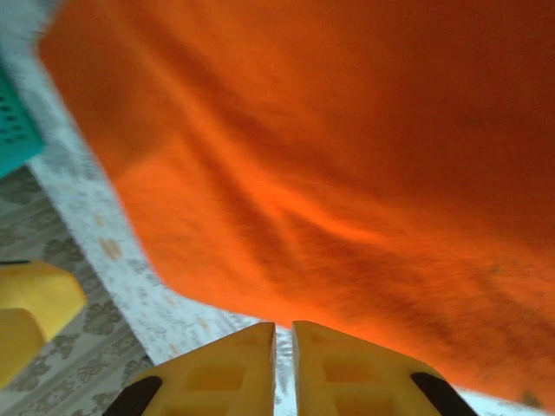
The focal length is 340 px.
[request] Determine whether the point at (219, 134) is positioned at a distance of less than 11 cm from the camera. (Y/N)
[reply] N
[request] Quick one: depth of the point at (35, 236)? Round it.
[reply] 58 cm
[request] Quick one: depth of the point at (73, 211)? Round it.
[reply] 46 cm
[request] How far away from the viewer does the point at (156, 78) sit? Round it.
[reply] 16 cm
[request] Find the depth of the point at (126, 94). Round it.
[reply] 19 cm
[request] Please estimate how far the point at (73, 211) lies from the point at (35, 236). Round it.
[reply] 18 cm
